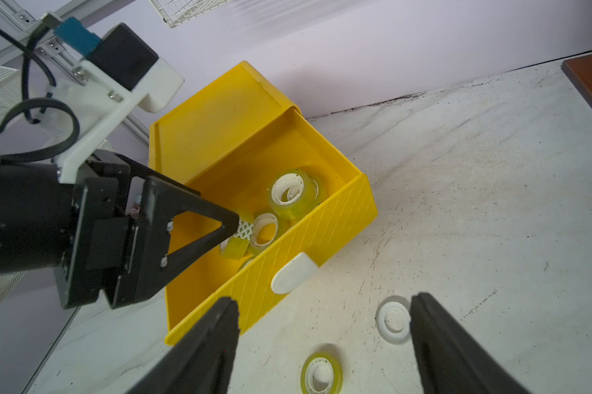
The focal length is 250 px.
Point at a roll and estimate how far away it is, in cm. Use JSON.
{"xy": [322, 374], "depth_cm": 30.7}
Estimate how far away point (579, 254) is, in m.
0.288
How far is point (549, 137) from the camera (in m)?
0.387
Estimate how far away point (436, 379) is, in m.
0.081
